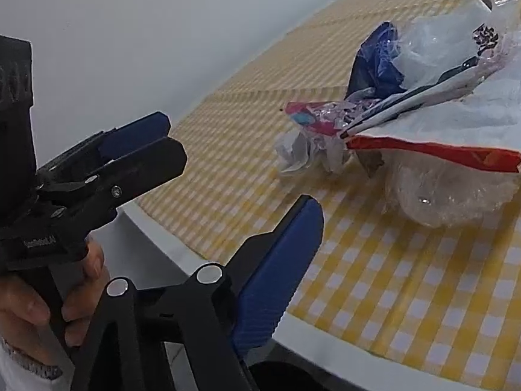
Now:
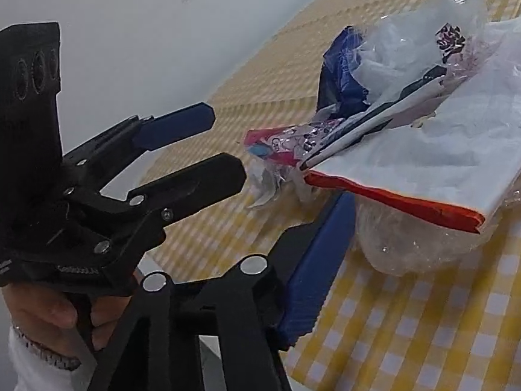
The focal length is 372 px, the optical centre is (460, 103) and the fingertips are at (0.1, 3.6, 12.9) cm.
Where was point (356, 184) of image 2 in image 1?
[405, 142]
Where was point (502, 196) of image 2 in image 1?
out of view
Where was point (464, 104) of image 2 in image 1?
[498, 85]
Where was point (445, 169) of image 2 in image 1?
[486, 128]
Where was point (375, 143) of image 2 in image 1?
[414, 118]
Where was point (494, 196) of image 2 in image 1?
out of view
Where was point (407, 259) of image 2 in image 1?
[443, 212]
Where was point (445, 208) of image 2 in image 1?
[490, 153]
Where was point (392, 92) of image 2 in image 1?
[429, 78]
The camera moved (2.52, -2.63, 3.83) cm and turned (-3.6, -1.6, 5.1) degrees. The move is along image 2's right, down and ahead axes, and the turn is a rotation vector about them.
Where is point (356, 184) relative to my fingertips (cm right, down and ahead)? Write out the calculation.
Same point in image 1: (405, 142)
Lens distortion: too large to triangulate
Estimated depth ≈ 16.0 cm
Right of the camera ≈ -4.7 cm
Down from the camera ≈ 3.7 cm
From the fingertips = (right, down, depth) - fingertips = (-4.7, 3.7, 16.0) - (0.1, 3.6, 12.9) = (-4.8, 0.1, 3.1) cm
Would the fingertips close on that exact spot? no
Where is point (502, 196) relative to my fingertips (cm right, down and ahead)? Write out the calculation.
Same point in image 1: out of view, so can't triangulate
Estimated depth ≈ 12.6 cm
Right of the camera = (x - centre x) × depth / focal length = (502 - 460) × 12.6 / 372 = 1.4 cm
Down from the camera = (y - centre y) × depth / focal length = (196 - 103) × 12.6 / 372 = 3.1 cm
From the fingertips = (right, down, depth) - fingertips = (1.4, 3.1, 12.6) - (0.1, 3.6, 12.9) = (1.3, -0.5, -0.3) cm
Would the fingertips close on that exact spot? yes
